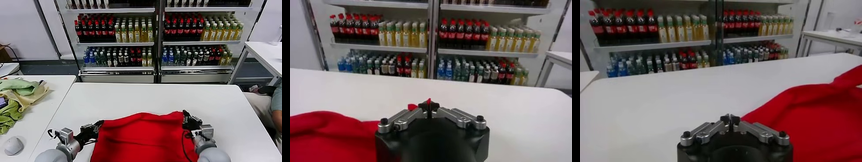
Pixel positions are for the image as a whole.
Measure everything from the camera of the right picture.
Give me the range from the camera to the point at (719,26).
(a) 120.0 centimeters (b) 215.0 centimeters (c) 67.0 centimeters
a
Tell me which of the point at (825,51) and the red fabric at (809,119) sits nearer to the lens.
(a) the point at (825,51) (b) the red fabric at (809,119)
b
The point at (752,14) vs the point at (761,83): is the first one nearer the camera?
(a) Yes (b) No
b
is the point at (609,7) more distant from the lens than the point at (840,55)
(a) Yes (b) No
a
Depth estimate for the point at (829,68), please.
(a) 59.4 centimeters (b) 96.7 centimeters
a
